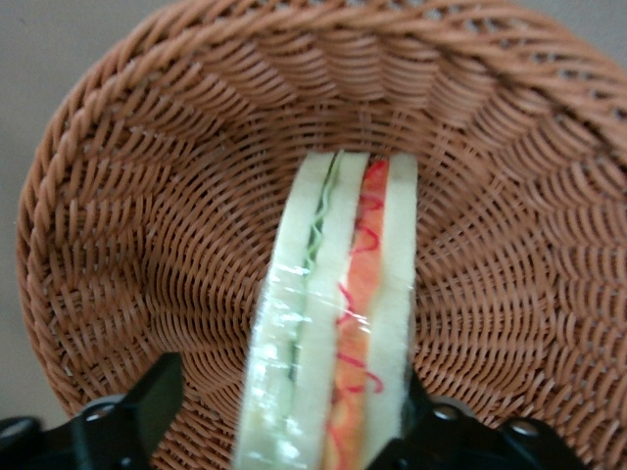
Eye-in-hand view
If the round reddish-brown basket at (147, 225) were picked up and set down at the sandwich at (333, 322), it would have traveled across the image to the right.
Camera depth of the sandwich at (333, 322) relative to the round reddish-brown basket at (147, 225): closer.
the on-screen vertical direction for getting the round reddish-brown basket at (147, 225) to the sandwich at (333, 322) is down
